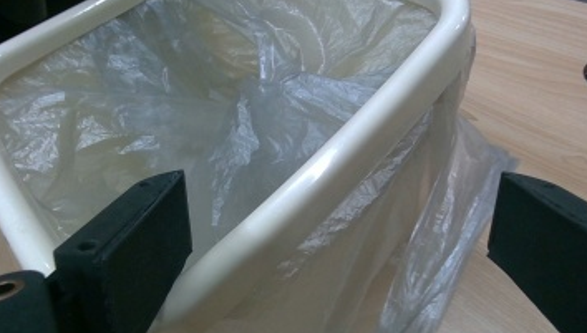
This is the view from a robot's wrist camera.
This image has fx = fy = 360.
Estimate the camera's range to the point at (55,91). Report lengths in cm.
18.0 cm
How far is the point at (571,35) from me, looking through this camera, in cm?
30.8 cm
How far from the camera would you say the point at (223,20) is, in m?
0.225 m
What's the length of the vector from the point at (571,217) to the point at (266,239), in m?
0.063 m
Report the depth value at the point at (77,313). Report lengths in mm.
61 mm
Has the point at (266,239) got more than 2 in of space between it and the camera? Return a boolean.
True
